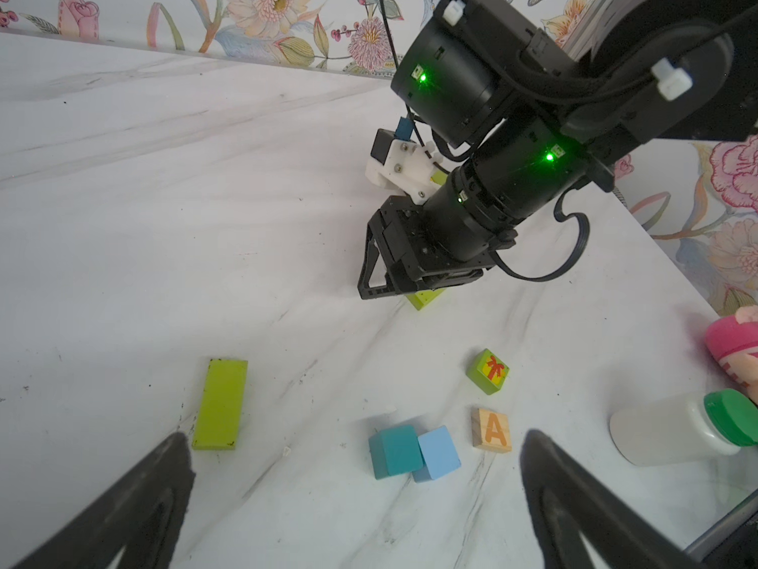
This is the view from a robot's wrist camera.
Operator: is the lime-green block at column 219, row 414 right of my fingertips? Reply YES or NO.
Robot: NO.
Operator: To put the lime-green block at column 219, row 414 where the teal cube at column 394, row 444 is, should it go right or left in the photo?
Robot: Right.
